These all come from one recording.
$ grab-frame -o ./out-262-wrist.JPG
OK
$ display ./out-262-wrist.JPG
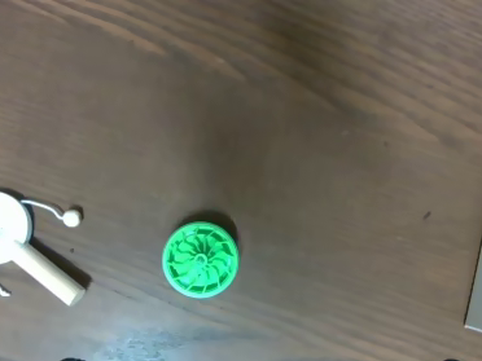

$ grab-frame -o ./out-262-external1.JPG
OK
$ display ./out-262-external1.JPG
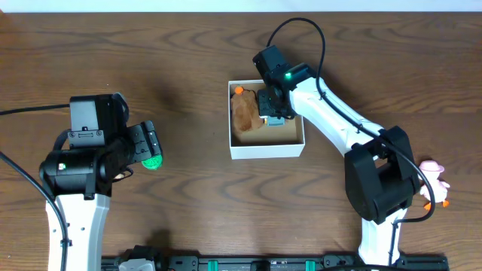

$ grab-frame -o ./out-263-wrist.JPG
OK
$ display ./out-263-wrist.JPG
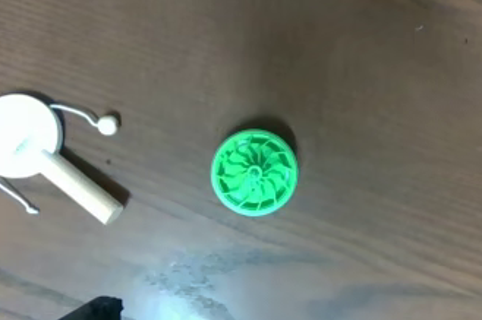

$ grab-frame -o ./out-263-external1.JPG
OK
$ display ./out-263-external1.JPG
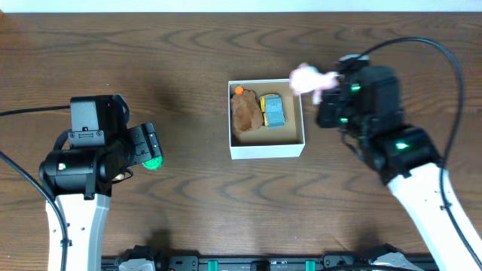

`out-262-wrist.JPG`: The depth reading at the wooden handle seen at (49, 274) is 28.4 centimeters.
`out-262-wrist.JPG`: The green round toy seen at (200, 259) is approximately 5.2 centimeters in width.
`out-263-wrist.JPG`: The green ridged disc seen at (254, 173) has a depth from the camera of 28.5 centimeters.
